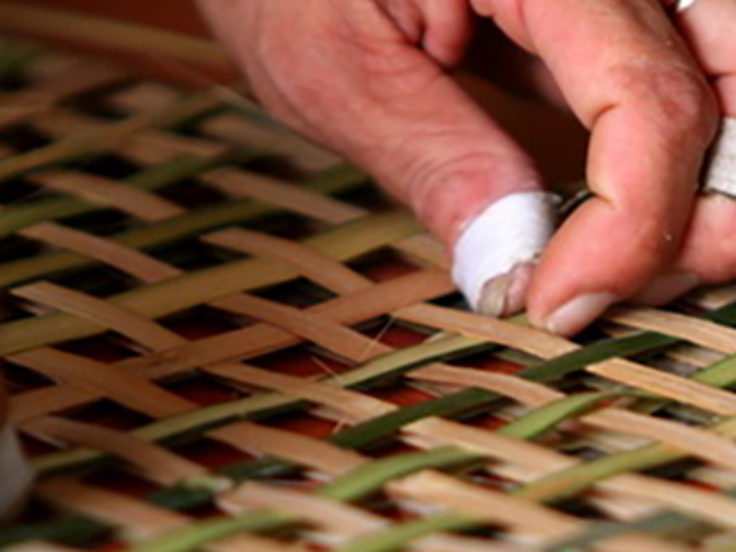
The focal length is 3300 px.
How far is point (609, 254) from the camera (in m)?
0.607
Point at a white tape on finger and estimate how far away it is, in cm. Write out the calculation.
Pixel: (502, 245)
Edges: (462, 293), (545, 194)
Span in pixels = √((545 - 462)² + (293 - 194)²) = 129 px
True span ≈ 2.5 cm
Distance from the camera = focal length · true span / span in pixels = 3300 · 2.5 / 129 = 64.0 cm
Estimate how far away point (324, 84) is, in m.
0.690
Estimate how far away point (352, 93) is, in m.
0.684
